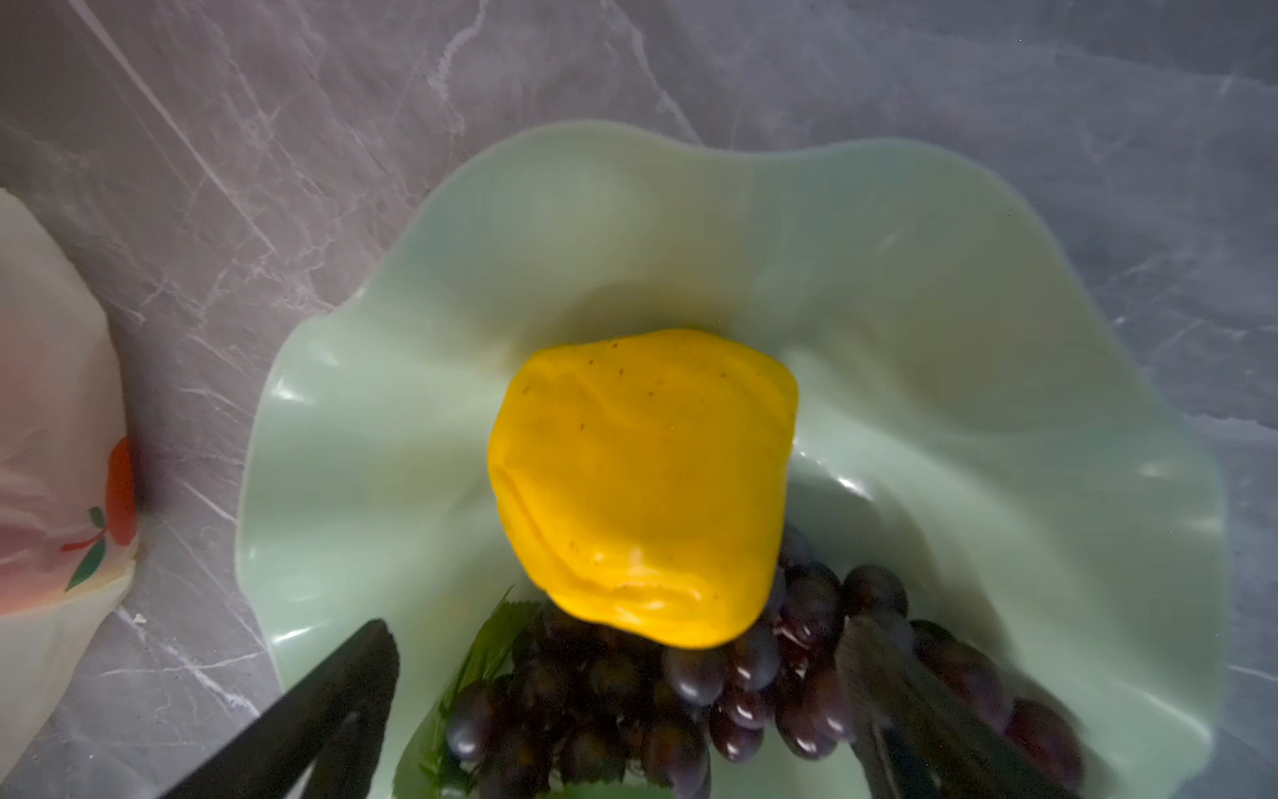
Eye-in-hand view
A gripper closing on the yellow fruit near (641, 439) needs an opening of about 64 mm.
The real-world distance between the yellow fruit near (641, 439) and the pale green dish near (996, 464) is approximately 87 mm.
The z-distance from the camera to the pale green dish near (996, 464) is 106 mm.
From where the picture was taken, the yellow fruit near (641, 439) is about 87 mm away.
